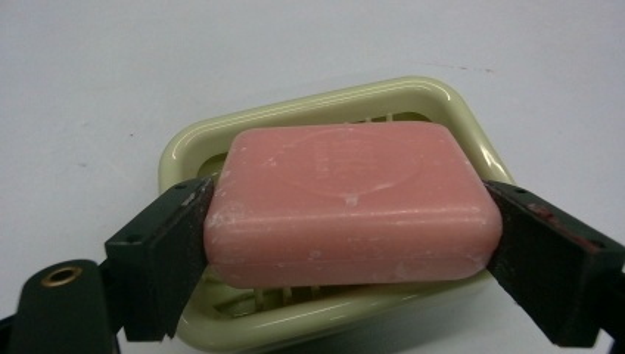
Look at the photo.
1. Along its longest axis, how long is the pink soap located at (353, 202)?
6.8 cm.
